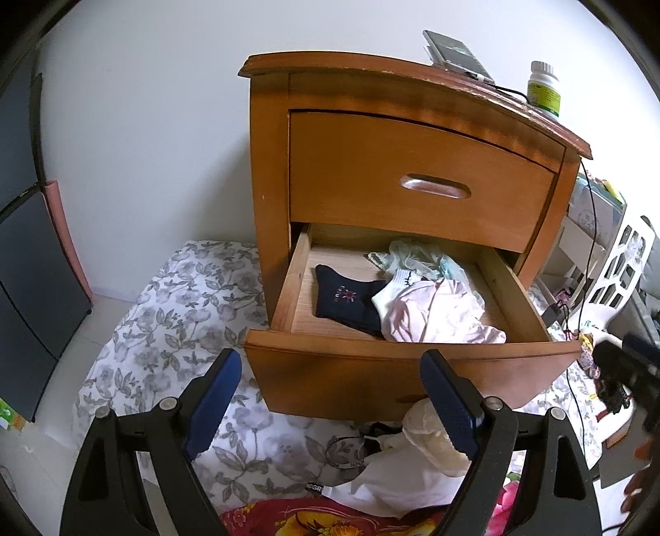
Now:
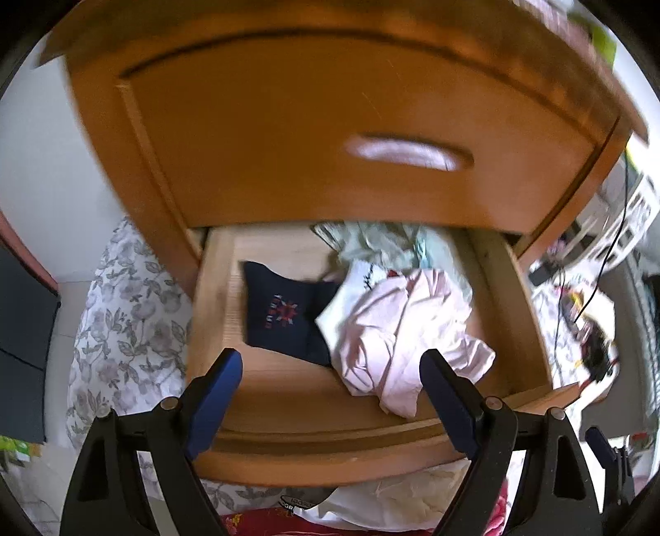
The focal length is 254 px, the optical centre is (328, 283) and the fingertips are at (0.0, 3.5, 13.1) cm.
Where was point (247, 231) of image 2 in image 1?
[316, 251]
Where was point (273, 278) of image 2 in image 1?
[338, 277]
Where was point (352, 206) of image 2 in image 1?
[399, 220]
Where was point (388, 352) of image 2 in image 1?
[424, 320]
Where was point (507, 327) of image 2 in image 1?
[517, 329]
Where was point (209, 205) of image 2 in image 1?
[313, 204]
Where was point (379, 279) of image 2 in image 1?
[415, 280]
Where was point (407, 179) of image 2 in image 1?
[432, 204]
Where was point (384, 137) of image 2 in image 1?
[419, 177]
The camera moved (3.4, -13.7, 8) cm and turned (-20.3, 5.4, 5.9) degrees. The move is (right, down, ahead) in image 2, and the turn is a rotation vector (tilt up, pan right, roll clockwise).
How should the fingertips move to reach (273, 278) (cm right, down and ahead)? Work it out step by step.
In image 1: (338, 277)
Lens distortion: small
With the camera's turn undone = (338, 277) rotated by (20.3, -5.4, -5.9) degrees = (308, 182)
Shift in y = 182 - 278 = -96 px
Pixels from centre = 182 - 283 = -101 px
Depth = (focal length * move down - pixels from centre * move ahead) / shift = (254 * (-13.7) - (-101) * 8) / (-96) = (-3479.8 - (-808)) / (-96) = -2671.8 / (-96) = 27.8 cm
Right of the camera ≈ -6.2 cm
Down from the camera ≈ -0.5 cm
From the fingertips = (right, down, depth) - fingertips = (-6.2, -0.5, 27.8) - (0.0, 3.5, 13.1) = (-6.2, -4.0, 14.7) cm
If I closed now, would that point be between the fingertips? no
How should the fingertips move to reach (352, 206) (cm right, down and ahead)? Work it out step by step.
In image 1: (399, 220)
Lens distortion: small
With the camera's turn undone = (399, 220) rotated by (20.3, -5.4, -5.9) degrees = (371, 106)
Shift in y = 106 - 206 = -100 px
Pixels from centre = 106 - 283 = -177 px
Depth = (focal length * move down - pixels from centre * move ahead) / shift = (254 * (-13.7) - (-177) * 8) / (-100) = (-3479.8 - (-1416)) / (-100) = -2063.8 / (-100) = 20.6 cm
Right of the camera ≈ 2.0 cm
Down from the camera ≈ -6.5 cm
From the fingertips = (right, down, depth) - fingertips = (2.0, -6.5, 20.6) - (0.0, 3.5, 13.1) = (2.0, -10.0, 7.5) cm
If I closed now, would that point be between the fingertips? no
